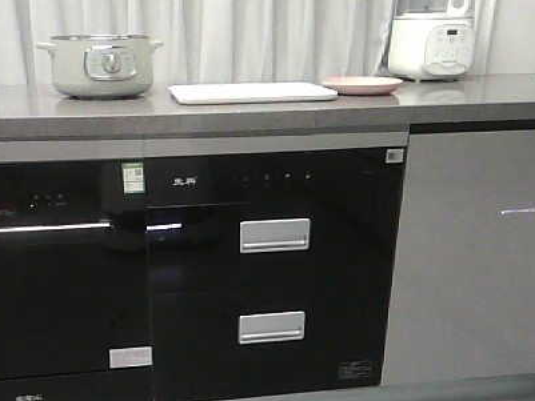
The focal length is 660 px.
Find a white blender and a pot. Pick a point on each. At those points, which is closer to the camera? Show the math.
White blender: at (434, 28), depth ≈ 178.9 cm
Pot: at (95, 65), depth ≈ 149.4 cm
Comparison: 149.4 < 178.9
Answer: pot
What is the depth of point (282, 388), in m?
1.69
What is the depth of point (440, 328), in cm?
168.6
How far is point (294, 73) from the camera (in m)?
2.00
